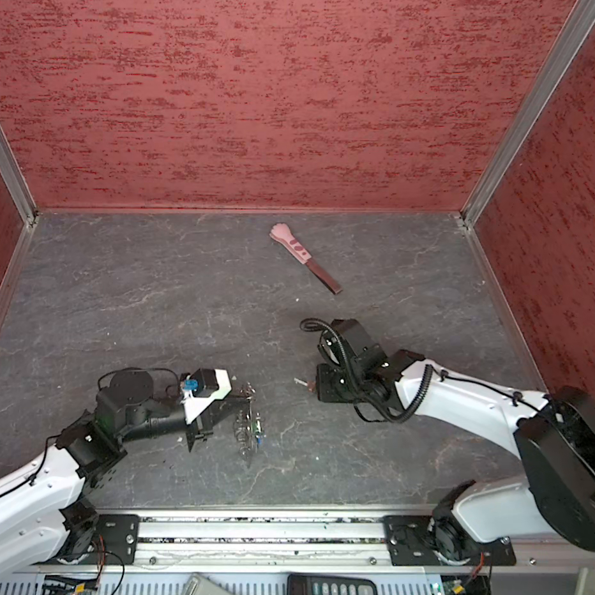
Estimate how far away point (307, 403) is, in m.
0.906
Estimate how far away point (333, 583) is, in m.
0.695
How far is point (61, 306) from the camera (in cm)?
104.5
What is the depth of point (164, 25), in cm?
88.7
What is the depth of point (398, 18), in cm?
88.3
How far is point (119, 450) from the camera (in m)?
0.622
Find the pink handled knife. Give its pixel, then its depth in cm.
(280, 232), 115.5 cm
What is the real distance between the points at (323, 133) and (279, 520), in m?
0.806
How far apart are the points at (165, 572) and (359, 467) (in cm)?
37.0
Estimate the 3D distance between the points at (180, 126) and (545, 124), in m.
0.797
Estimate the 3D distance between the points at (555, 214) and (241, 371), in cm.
73.0
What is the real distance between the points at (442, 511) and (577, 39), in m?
0.895
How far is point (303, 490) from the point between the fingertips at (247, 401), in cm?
22.2
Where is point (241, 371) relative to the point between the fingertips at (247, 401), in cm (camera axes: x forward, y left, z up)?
22.4, 0.3, -0.9
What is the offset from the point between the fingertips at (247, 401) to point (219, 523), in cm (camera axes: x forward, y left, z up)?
5.8, 4.5, -22.4
